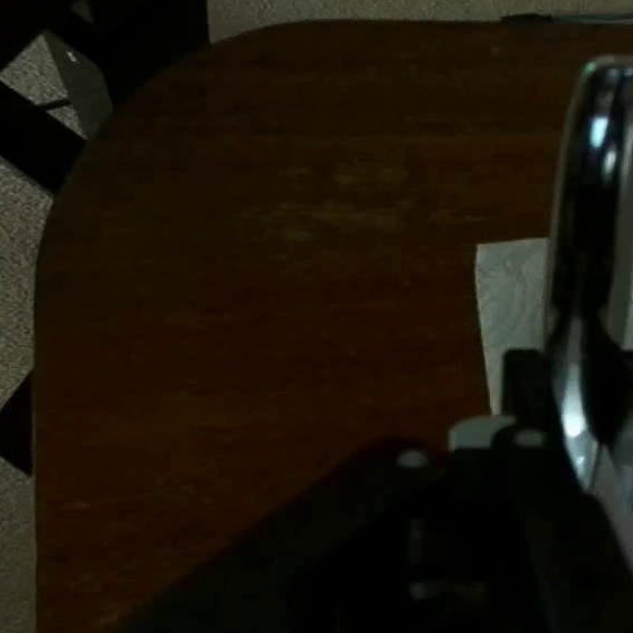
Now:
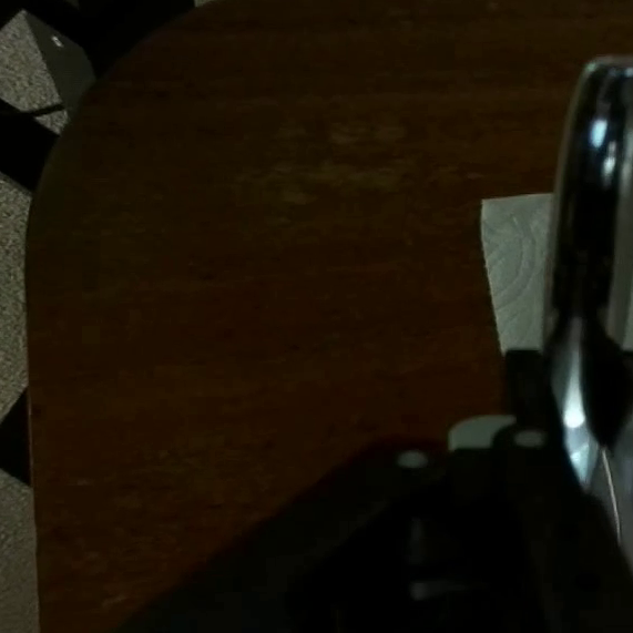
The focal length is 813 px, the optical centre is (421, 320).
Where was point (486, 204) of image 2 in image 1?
[480, 248]
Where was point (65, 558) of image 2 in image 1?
[65, 578]
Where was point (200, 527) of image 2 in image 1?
[193, 552]
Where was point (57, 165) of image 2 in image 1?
[71, 196]
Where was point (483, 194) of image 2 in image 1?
[479, 238]
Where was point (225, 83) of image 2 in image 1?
[234, 120]
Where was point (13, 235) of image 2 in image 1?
[19, 223]
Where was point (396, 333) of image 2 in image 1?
[389, 370]
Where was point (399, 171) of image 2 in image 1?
[399, 211]
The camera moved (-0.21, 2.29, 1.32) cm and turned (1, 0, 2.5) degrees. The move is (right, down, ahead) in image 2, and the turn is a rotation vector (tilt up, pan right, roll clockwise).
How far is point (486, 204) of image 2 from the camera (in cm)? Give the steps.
In image 1: (480, 248)
Lens distortion: small
Without the rotation = (480, 248) rotated by (-1, 0, -2.5) degrees = (477, 260)
Shift in y = 260 − 204 = 56 px
Pixels from centre = 260 − 320 = -60 px
Depth = (focal length × move down − pixels from centre × move ahead) ÷ shift = (813 × 2.29 − (-60) × 1.32) ÷ 56 = (1861.77 − (-79.2)) ÷ 56 = 1940.97 ÷ 56 = 34.7 cm
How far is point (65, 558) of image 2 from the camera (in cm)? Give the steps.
In image 1: (65, 578)
Lens distortion: small
Without the rotation = (65, 578) rotated by (-1, 0, -2.5) degrees = (75, 609)
Shift in y = 609 − 558 = 51 px
Pixels from centre = 609 − 320 = 289 px
Depth = (focal length × move down − pixels from centre × move ahead) ÷ shift = (813 × 2.29 − 289 × 1.32) ÷ 51 = (1861.77 − 381.48) ÷ 51 = 1480.29 ÷ 51 = 29.0 cm
